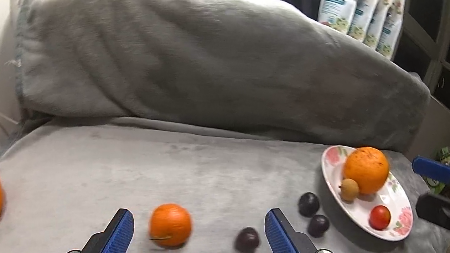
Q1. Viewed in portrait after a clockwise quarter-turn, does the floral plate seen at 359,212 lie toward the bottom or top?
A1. bottom

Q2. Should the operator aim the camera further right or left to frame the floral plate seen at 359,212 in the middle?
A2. right

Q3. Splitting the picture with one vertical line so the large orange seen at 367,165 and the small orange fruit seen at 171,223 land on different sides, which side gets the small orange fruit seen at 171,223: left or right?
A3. left

